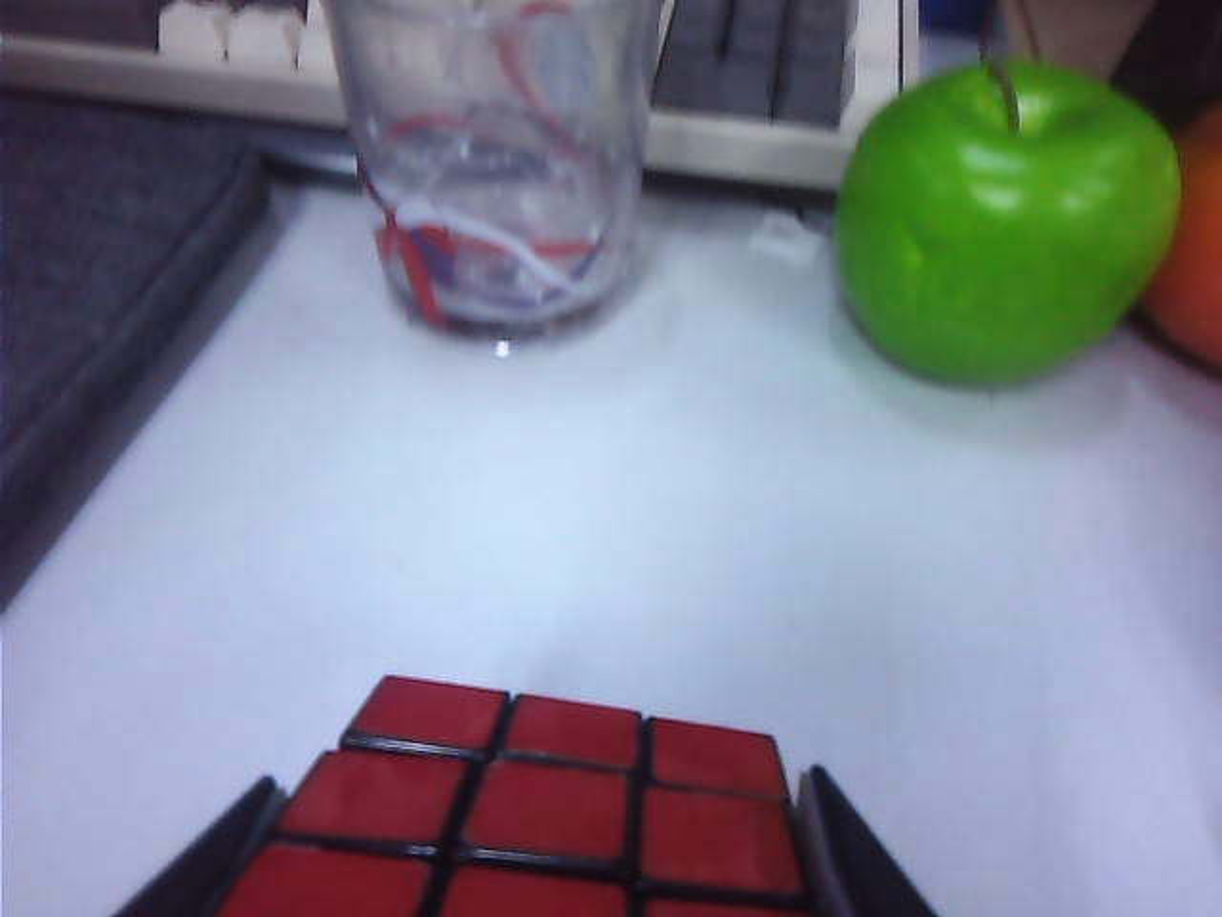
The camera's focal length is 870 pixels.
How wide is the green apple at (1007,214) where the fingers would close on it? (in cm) 7.5 centimetres
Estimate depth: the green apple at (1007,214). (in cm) 19.6 centimetres
